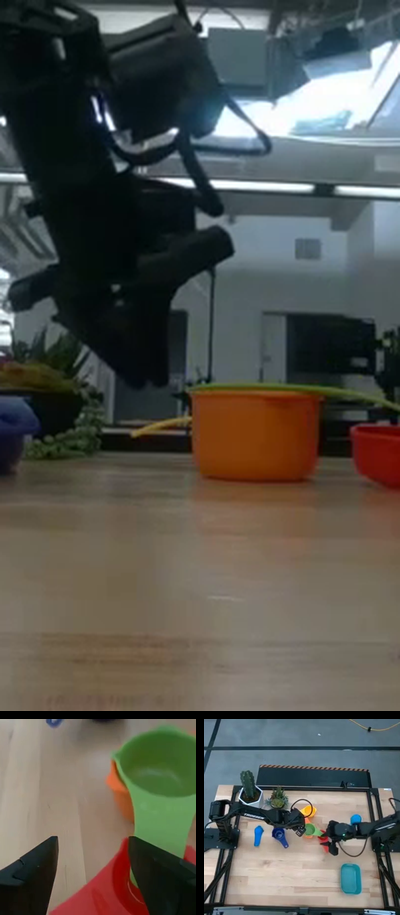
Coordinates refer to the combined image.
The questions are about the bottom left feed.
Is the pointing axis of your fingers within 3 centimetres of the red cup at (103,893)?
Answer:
No
